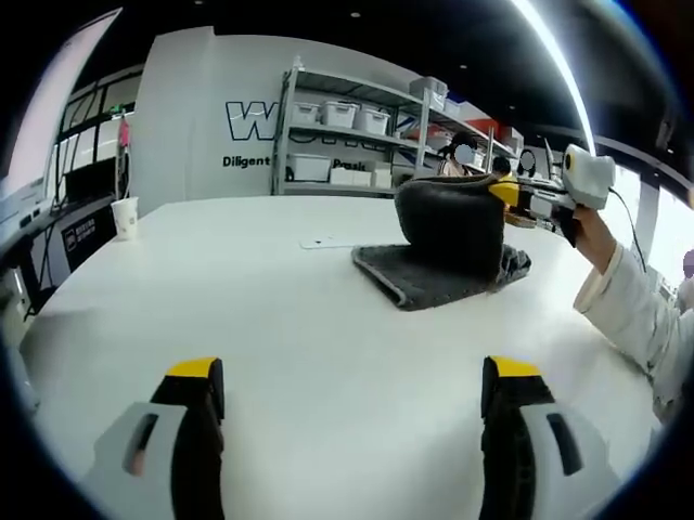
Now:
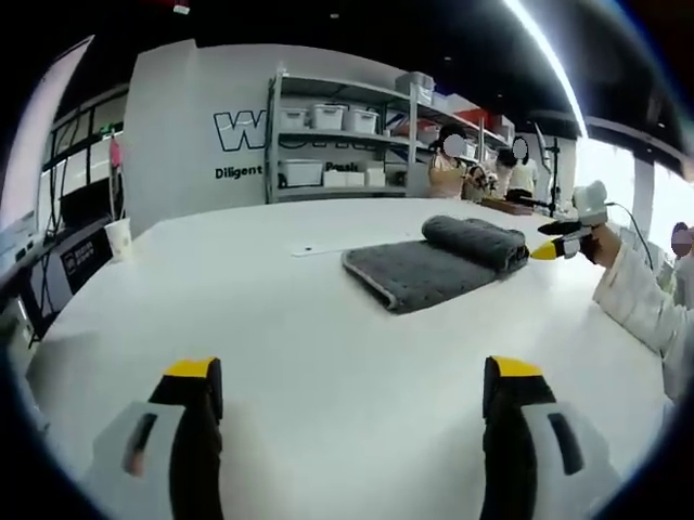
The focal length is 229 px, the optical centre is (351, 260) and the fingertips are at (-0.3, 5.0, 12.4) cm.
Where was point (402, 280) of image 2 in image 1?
[412, 279]
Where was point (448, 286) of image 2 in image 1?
[454, 288]
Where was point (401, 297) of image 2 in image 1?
[411, 295]
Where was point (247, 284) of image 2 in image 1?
[256, 272]
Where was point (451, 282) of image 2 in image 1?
[457, 284]
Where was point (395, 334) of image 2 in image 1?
[400, 333]
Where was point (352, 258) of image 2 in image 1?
[363, 254]
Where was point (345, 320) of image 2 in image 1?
[355, 314]
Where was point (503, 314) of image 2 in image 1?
[504, 320]
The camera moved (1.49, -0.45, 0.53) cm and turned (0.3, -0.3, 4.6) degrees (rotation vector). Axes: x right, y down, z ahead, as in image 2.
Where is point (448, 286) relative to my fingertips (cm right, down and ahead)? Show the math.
Same point in image 1: (454, 288)
Lens distortion: too large to triangulate
Depth by eye: about 25.2 cm
Right of the camera: about 11.5 cm
Down from the camera: about 3.1 cm
From the fingertips = (right, down, depth) - fingertips = (11.5, 3.1, 25.2) - (-0.3, 5.0, 12.4) = (11.8, -1.9, 12.8) cm
Is that point where the fingertips would close? no
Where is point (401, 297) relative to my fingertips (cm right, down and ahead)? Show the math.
Same point in image 1: (411, 295)
Lens distortion: small
Without the rotation = (411, 295) rotated by (-0.3, 0.3, -4.6) degrees = (415, 291)
Parallax in x = 415 - 401 = 14 px
Pixels from centre = 415 - 351 = 64 px
Depth = (focal length * move right - pixels from centre * move ahead) / parallax = (229 * 1.49 - 64 * 0.53) / 14 = (341.21 - 33.92) / 14 = 307.29 / 14 = 21.9 cm
Right of the camera: about 5.0 cm
Down from the camera: about 3.7 cm
From the fingertips = (right, down, depth) - fingertips = (5.0, 3.7, 21.9) - (-0.3, 5.0, 12.4) = (5.3, -1.3, 9.5) cm
Is that point where the fingertips would close? no
